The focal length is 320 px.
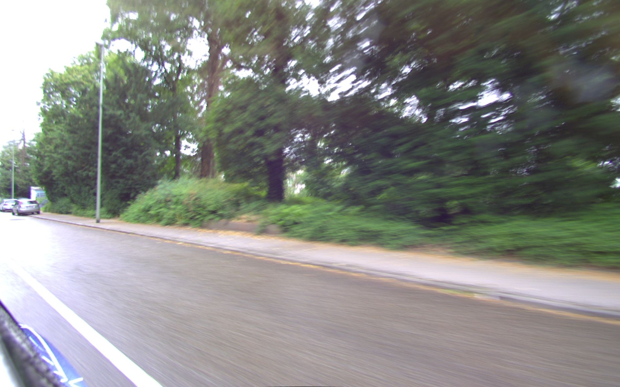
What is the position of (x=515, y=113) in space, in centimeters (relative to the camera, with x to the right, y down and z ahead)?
(436, -159, 667)

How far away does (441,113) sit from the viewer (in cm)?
710

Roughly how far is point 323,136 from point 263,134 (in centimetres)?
328

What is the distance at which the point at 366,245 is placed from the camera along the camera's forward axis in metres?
8.67

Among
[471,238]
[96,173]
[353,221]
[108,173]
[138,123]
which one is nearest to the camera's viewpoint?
[471,238]

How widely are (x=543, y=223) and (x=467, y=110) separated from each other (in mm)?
2871

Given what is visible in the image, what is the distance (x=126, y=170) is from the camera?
20438 millimetres

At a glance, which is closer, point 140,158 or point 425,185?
point 425,185

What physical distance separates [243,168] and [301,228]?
3.89 metres

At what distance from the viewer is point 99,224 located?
1979 centimetres

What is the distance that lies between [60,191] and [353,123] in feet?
108

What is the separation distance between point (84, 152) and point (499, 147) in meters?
22.2

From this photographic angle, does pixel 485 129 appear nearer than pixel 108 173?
Yes

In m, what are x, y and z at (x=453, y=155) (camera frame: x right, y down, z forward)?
(3.19, -0.78, 6.95)

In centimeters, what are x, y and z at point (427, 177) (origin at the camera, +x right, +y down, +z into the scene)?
(346, -41, 915)

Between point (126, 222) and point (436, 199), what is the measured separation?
18133 millimetres

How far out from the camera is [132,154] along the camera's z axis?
814 inches

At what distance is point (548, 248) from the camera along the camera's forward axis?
6.17m

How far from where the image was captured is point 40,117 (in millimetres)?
41427

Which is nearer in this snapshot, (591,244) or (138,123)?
(591,244)

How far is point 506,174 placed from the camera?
21.9 ft

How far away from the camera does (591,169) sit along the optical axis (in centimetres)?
609

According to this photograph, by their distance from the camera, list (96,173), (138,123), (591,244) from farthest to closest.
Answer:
1. (96,173)
2. (138,123)
3. (591,244)
